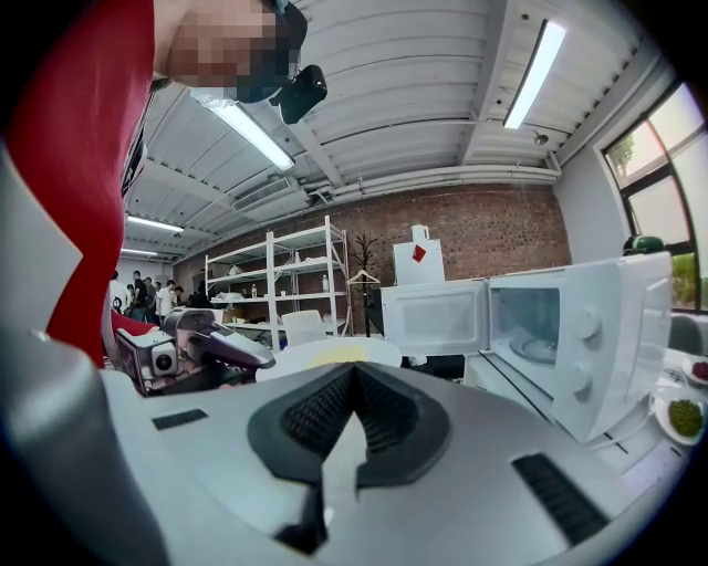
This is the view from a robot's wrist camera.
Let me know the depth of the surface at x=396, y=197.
Roughly 223.3 cm from the viewpoint.

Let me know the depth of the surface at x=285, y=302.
Roughly 255.9 cm from the viewpoint.

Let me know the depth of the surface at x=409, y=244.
Roughly 165.1 cm from the viewpoint.

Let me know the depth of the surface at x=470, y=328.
Roughly 43.6 cm from the viewpoint.

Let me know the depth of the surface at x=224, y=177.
Roughly 175.8 cm from the viewpoint.

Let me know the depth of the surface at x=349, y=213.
Roughly 244.1 cm from the viewpoint.

